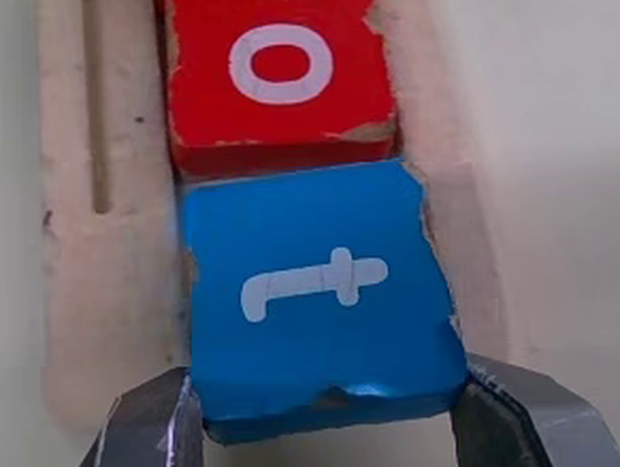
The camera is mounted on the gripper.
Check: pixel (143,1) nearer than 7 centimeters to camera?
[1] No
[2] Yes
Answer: 1
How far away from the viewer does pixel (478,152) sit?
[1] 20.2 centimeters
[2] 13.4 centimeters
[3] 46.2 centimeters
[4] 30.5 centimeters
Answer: 2
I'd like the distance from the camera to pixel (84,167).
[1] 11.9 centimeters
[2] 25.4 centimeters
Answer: 1
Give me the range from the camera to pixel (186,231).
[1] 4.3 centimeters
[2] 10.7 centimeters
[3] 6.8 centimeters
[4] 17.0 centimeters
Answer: 2
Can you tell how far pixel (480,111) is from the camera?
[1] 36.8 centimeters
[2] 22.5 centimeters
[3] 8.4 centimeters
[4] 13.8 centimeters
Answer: 4
